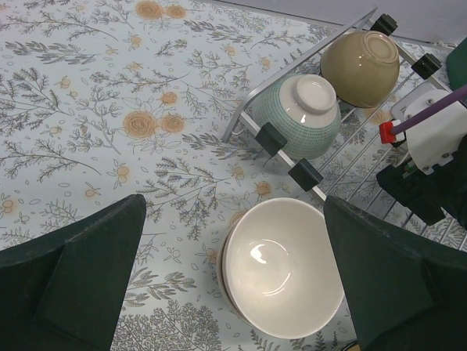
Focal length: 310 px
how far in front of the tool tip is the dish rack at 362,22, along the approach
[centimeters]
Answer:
36.2 cm
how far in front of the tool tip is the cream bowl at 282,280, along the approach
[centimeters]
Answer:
3.1 cm
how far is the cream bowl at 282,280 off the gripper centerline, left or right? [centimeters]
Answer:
right: 4.9 cm
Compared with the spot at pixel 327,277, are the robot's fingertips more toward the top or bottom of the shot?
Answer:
top
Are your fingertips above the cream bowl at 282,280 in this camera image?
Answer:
yes
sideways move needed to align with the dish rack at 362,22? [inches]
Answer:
right: 7.1 in
